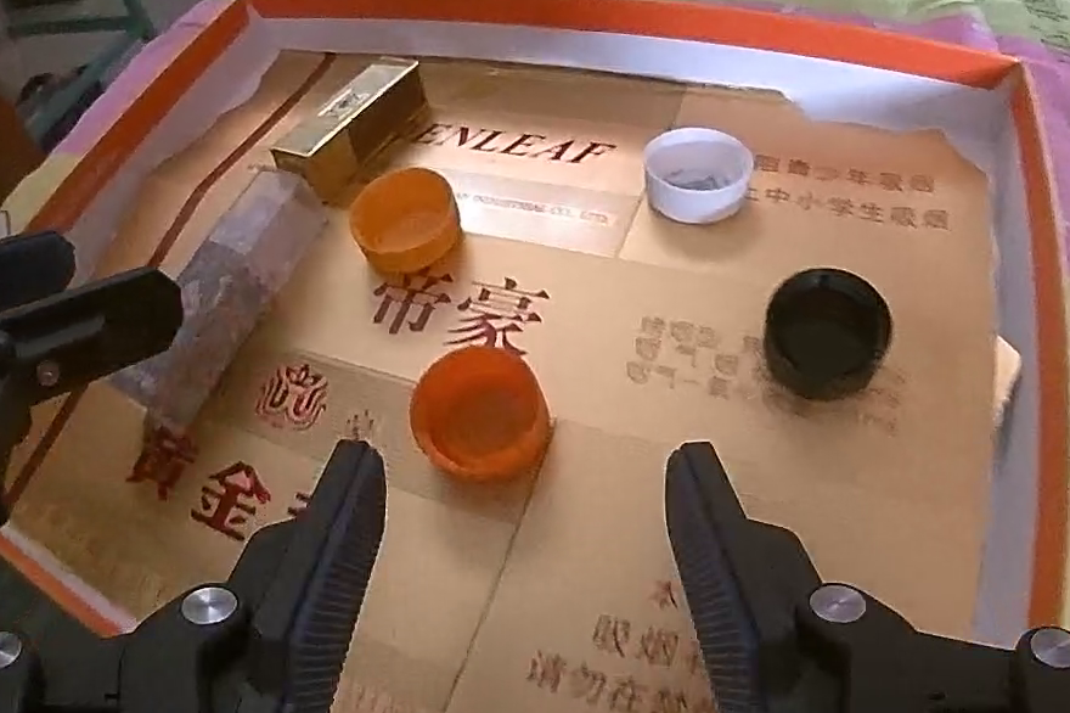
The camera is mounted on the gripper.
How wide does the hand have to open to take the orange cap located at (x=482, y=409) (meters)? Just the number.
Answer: 0.031
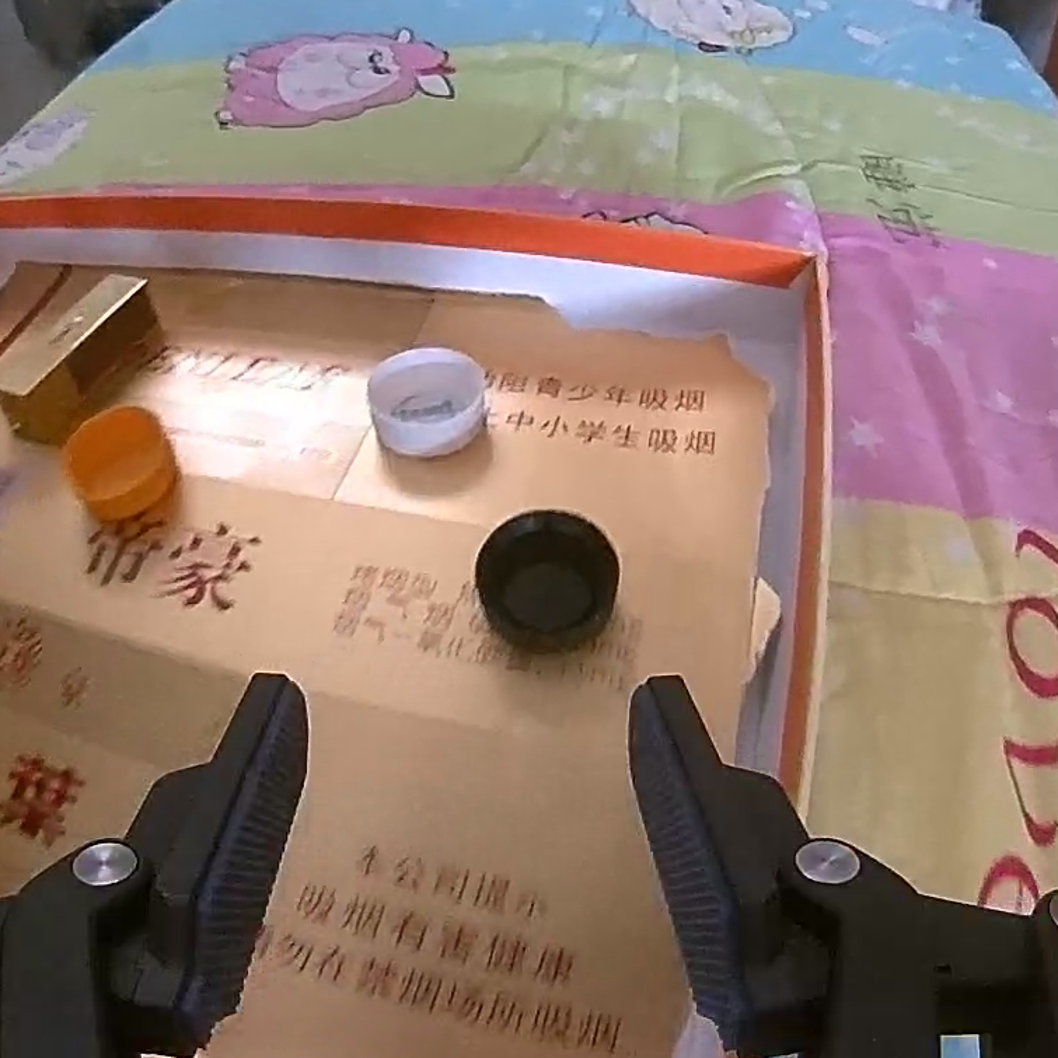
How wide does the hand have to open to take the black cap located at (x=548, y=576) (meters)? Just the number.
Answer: 0.030
